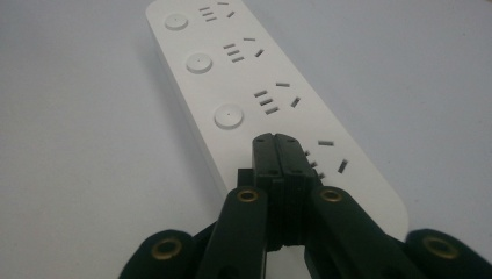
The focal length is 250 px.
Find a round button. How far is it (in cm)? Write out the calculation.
Position in the image: (228, 113)
Edges: (215, 116), (243, 116)
Size in the image = 243 - 215 = 28 px
Physical size ≈ 1.4 cm
Distance from the camera = focal length · physical size / size in the image = 250 · 1.4 / 28 = 12.5 cm
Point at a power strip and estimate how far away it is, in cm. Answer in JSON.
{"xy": [248, 97], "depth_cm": 13.7}
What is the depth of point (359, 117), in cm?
17.1
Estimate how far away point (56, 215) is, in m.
0.13
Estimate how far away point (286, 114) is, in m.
0.13
